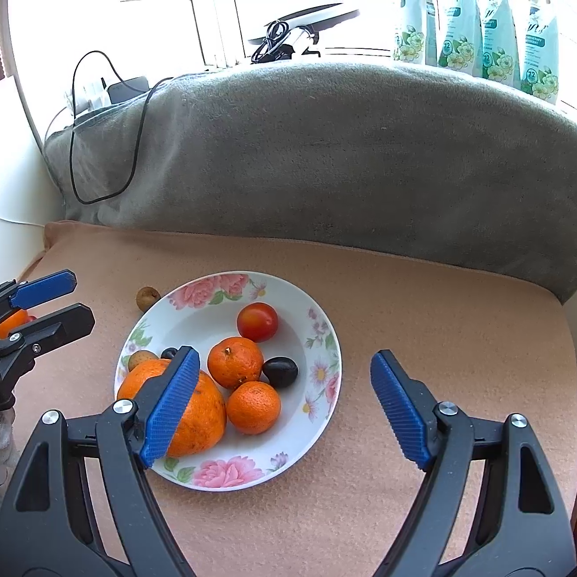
**open gripper how much for the small dark fruit @ <279, 369>? Use millimeters. Answer in a sentence.**
That'd be about 22 millimetres.

**If you measured from the camera, would the flowered plate or the small dark fruit @ <279, 369> be closer? Tell me briefly.**
The small dark fruit, by the look of it.

